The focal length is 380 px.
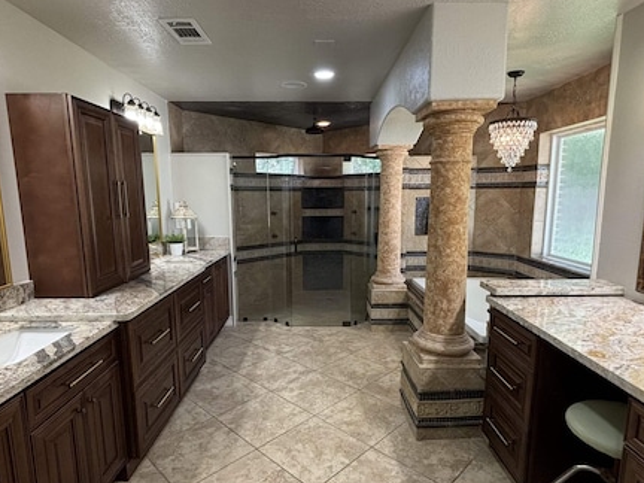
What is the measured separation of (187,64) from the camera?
295 centimetres

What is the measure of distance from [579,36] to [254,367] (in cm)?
339

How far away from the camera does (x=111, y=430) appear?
1.82m

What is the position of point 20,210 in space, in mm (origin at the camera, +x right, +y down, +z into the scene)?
(-1613, -157, 2058)

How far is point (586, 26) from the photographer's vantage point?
93.4 inches

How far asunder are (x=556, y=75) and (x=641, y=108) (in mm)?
1595

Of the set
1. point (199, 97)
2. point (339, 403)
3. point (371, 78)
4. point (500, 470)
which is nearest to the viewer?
point (500, 470)

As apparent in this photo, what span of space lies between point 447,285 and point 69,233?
7.14 feet

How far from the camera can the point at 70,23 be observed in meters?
2.27

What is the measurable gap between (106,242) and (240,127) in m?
3.18

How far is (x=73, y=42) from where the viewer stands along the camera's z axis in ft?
8.40

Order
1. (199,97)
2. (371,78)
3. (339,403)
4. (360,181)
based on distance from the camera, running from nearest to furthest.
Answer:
(339,403) → (371,78) → (199,97) → (360,181)

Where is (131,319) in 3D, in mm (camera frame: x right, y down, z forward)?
(-969, 405, 1935)

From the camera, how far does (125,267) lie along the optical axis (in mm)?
2487

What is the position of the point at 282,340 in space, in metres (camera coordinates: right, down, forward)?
(-0.40, 1.03, 3.87)

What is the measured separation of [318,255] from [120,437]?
397 cm

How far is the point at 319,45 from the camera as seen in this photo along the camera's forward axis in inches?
103

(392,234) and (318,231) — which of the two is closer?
(392,234)

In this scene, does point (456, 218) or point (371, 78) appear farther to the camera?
point (371, 78)

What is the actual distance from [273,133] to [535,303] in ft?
14.3

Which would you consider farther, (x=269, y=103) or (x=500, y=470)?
(x=269, y=103)

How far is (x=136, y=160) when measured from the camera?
270 centimetres

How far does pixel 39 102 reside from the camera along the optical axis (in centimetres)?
200
